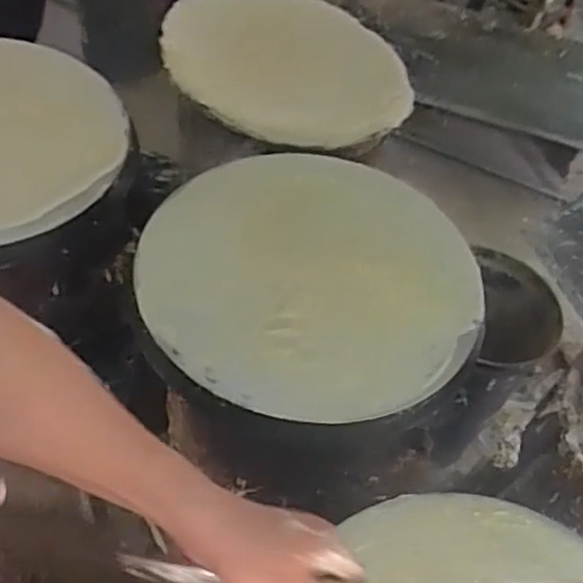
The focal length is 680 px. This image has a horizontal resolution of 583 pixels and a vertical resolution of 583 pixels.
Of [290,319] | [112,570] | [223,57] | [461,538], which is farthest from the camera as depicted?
[112,570]

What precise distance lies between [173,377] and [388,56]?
72.7cm

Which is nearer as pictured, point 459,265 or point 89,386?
point 89,386

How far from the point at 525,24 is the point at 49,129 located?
2212mm

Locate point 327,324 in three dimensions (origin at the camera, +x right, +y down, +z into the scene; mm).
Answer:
(39, 37, 736)

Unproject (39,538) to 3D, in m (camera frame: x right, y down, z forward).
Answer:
(-0.506, 0.497, 1.313)

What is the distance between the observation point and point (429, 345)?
2.417 ft

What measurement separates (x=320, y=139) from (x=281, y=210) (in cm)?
25.6

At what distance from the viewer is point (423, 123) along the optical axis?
7.502 ft

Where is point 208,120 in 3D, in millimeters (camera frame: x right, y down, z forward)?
(-125, -254, 1046)

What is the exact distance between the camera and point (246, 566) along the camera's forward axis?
400mm

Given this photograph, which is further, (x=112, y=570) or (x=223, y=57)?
(x=112, y=570)

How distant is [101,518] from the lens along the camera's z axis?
135.2 cm

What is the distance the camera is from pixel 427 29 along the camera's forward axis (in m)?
2.509

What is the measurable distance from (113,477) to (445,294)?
47.4 centimetres

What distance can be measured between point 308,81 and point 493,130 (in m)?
1.341

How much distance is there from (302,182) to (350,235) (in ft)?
0.351

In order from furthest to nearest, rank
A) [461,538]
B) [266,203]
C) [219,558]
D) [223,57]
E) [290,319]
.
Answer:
[223,57] > [266,203] > [290,319] > [461,538] > [219,558]

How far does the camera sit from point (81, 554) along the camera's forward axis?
129.8 cm

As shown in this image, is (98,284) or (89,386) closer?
(89,386)

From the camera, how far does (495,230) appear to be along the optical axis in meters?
2.193

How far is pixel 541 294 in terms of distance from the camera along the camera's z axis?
1372mm

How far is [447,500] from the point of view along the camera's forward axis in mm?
636
